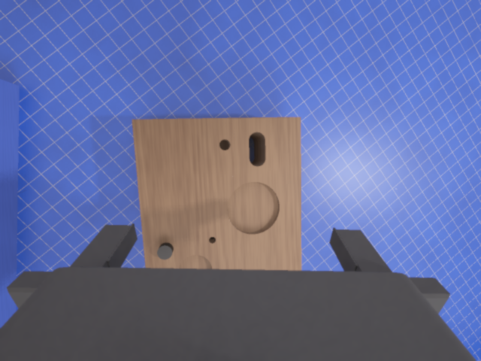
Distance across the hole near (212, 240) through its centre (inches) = 0.2
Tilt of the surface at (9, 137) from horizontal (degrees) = 90
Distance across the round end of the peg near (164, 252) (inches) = 0.4
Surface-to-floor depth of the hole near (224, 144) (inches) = 0.4
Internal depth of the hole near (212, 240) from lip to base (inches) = 0.3
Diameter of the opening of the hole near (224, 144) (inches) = 0.3
